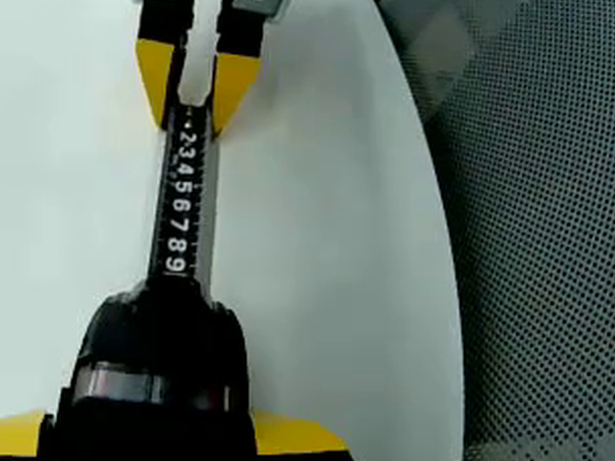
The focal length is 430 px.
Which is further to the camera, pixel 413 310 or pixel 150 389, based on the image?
pixel 413 310

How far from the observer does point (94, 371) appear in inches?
3.23

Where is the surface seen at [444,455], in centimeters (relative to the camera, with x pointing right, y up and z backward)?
(7.3, -10.5, -18.1)

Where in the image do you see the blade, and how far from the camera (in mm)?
[183, 199], 193 mm

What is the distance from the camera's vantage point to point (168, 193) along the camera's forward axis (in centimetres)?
19.3

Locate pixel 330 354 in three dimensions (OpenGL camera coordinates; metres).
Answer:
(0.012, -0.055, -0.189)

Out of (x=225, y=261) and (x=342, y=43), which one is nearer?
(x=225, y=261)

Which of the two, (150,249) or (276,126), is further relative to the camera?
(276,126)

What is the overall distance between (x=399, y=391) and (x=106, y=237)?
0.513 feet

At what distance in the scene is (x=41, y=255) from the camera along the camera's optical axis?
0.566ft

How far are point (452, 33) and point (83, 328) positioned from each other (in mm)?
302

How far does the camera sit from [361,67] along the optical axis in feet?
0.934

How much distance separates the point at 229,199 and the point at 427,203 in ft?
0.374

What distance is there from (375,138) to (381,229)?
6.1 cm

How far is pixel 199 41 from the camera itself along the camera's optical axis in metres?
0.262

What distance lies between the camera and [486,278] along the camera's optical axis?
23.7 cm

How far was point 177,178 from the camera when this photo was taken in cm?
19.7

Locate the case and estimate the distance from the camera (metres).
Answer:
(156,415), 0.080 metres

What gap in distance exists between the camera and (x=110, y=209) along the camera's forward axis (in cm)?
19.2
